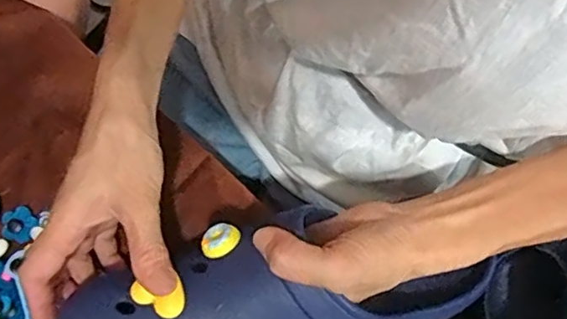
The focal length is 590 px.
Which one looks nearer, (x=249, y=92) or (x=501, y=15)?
(x=501, y=15)

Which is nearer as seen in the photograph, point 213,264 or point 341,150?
point 213,264

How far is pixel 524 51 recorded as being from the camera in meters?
0.248

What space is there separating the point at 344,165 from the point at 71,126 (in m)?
0.209

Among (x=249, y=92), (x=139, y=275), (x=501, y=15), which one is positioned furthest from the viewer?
(x=249, y=92)

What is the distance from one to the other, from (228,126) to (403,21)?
298mm

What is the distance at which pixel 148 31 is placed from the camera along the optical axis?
13.97 inches

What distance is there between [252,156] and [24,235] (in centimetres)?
23.0

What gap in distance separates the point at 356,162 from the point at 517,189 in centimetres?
13.4

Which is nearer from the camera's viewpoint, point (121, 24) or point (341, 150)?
point (121, 24)

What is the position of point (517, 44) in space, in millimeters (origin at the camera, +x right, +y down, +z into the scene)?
(92, -45, 247)

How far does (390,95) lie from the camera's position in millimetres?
359

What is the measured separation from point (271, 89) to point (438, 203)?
183mm

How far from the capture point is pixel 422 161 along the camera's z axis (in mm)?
441

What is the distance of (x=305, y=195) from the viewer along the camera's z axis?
20.71 inches

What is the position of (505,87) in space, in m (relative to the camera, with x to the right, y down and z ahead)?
(0.096, -0.031, 0.269)

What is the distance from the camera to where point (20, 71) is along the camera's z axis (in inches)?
17.42

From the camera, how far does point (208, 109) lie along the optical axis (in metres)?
0.554

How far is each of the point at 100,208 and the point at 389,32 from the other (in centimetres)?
18.4

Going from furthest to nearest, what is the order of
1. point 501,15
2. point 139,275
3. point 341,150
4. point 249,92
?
1. point 249,92
2. point 341,150
3. point 139,275
4. point 501,15

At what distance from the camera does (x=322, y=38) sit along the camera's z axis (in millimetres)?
348

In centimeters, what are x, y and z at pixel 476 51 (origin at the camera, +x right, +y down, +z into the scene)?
(8.0, -4.5, 25.8)

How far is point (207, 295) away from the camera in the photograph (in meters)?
0.329
